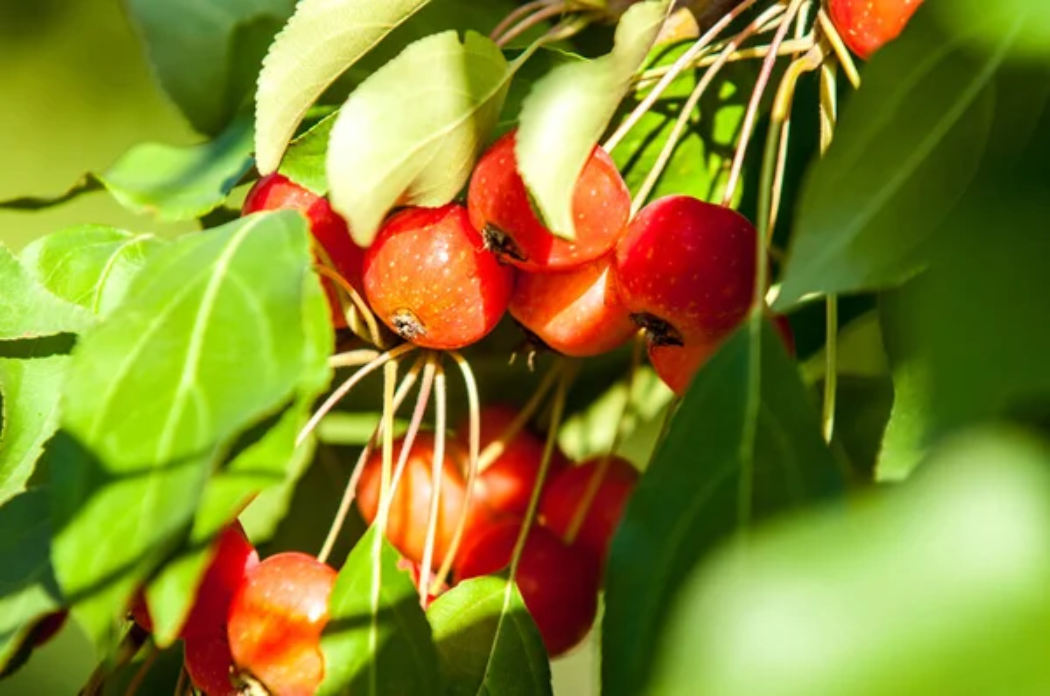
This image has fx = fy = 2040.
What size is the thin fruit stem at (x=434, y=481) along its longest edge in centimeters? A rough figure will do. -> The longest visible dimension of the thin fruit stem at (x=434, y=481) is 4 centimeters.
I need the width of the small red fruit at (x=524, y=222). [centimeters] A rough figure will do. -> Width-wise, the small red fruit at (x=524, y=222) comes in at 2 centimeters.
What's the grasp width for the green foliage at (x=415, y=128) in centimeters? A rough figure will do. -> The green foliage at (x=415, y=128) has a width of 2 centimeters.
